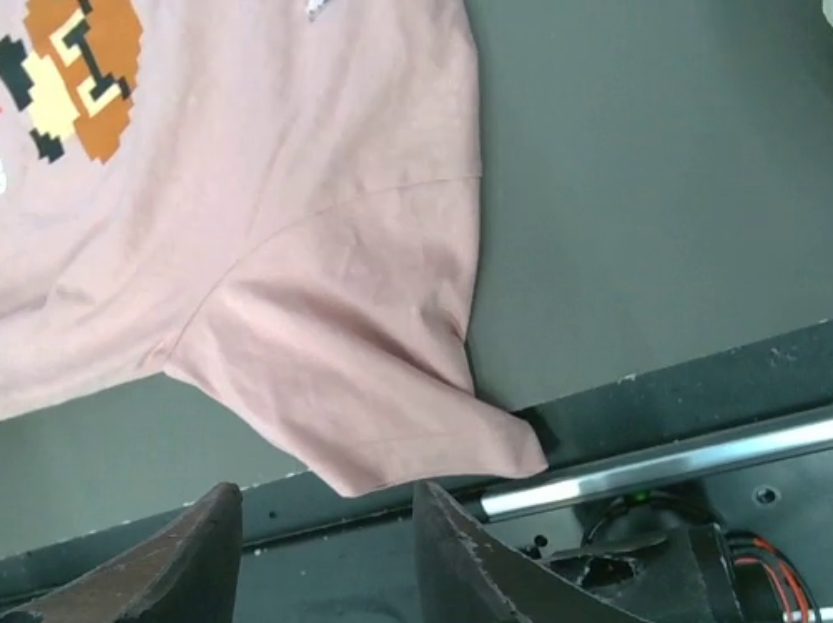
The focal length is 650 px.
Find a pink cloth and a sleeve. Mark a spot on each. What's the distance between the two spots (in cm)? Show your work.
Pink cloth: at (73, 198), depth ≈ 41.0 cm
Sleeve: at (330, 336), depth ≈ 35.0 cm
Difference in the image plane ≈ 18.8 cm
Depth difference = 41.0 − 35.0 = 6.0 cm
Total distance = √(difference in the image plane² + depth difference²) = √(18.8² + 6.0²) = 19.7 cm
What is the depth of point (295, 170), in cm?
33.7
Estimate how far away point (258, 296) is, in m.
0.362
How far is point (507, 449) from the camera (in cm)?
33.0
